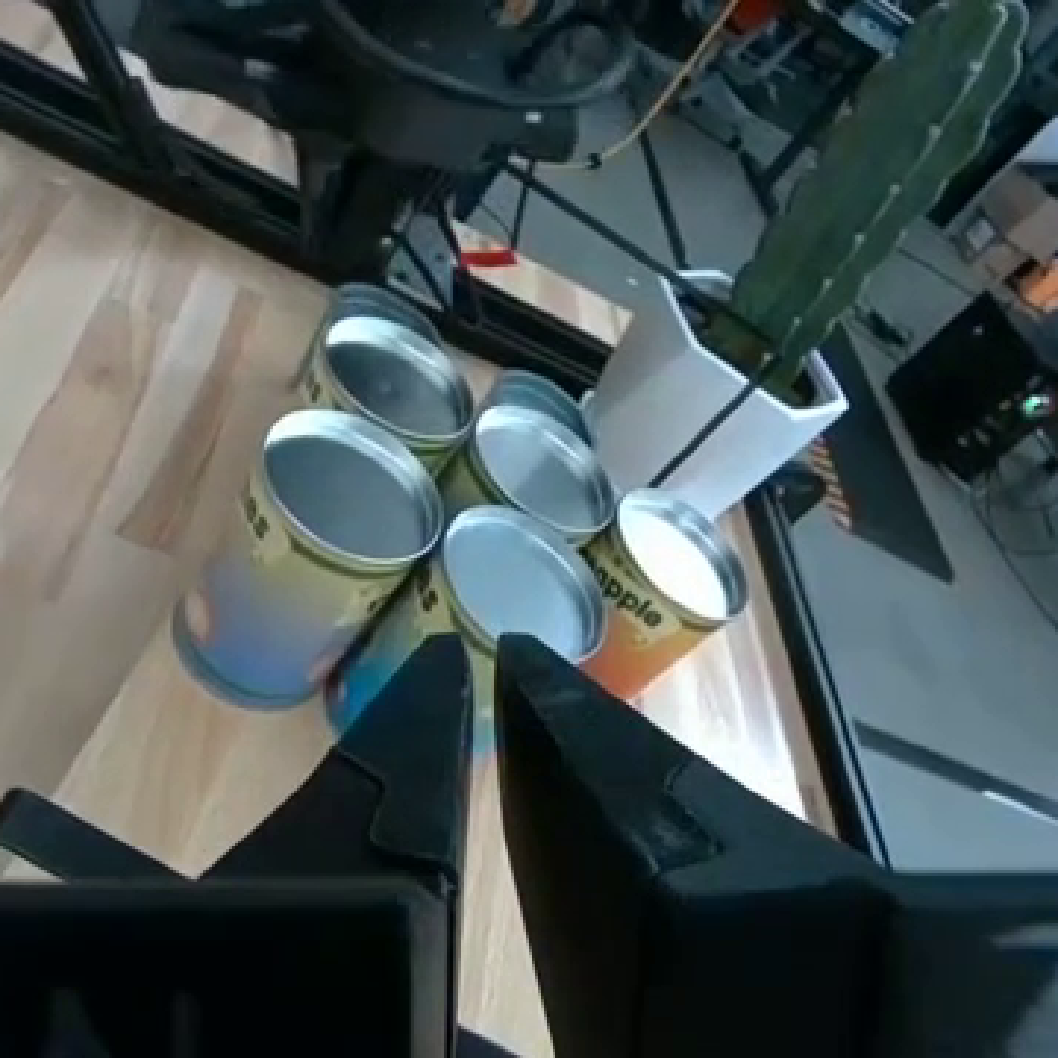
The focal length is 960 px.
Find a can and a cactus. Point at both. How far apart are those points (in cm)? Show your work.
Can: at (333, 533), depth ≈ 30.2 cm
Cactus: at (906, 133), depth ≈ 46.9 cm
Offset across the image ≈ 33.4 cm
Depth offset = 46.9 - 30.2 = 16.7 cm
Total distance = √(offset across the image² + depth offset²) = √(33.4² + 16.7²) = 37.3 cm
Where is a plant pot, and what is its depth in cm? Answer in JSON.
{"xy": [671, 383], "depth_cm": 56.1}
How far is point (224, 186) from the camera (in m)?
0.633
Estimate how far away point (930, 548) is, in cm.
287.3
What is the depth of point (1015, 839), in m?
2.102
